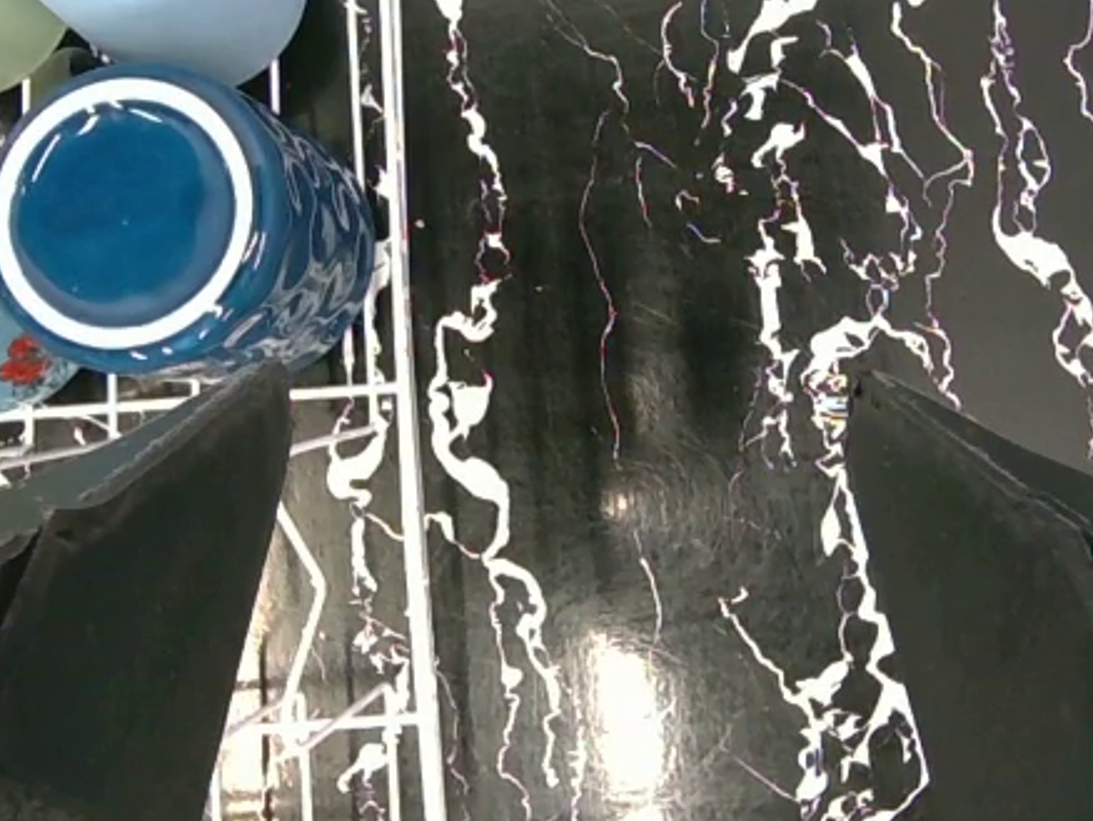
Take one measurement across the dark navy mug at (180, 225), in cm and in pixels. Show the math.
Actual span: about 7.9 cm
Edges: (180, 71), (180, 373)
Span in pixels = 373 - 71 = 302 px
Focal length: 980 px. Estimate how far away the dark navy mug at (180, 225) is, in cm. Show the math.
Distance = focal length * actual span / span in pixels = 980 * 7.9 / 302 = 25.6 cm
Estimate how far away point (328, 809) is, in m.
0.34
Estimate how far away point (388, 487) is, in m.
0.35
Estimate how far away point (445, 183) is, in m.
0.36
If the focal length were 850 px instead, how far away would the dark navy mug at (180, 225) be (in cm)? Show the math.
Distance = focal length * actual span / span in pixels = 850 * 7.9 / 302 = 22.2 cm
